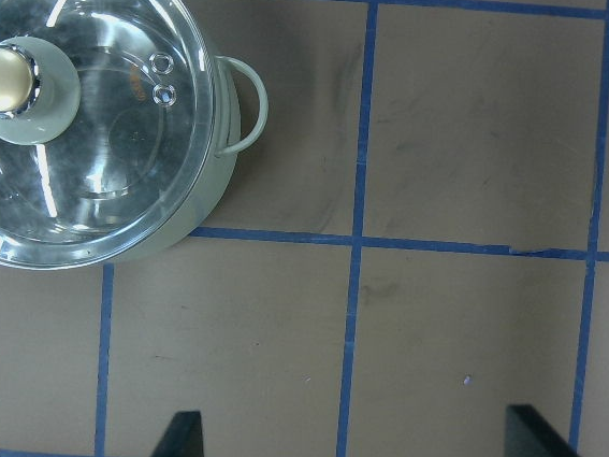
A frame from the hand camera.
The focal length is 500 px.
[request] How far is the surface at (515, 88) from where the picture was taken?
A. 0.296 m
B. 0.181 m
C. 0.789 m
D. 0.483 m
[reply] D. 0.483 m
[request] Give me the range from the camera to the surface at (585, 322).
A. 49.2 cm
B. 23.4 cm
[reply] A. 49.2 cm
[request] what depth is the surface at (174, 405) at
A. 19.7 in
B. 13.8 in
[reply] A. 19.7 in
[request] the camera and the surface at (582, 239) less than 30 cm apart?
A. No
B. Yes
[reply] A. No
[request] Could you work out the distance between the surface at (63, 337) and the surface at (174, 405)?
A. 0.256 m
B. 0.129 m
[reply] B. 0.129 m
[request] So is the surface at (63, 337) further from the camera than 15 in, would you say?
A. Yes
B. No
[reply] A. Yes
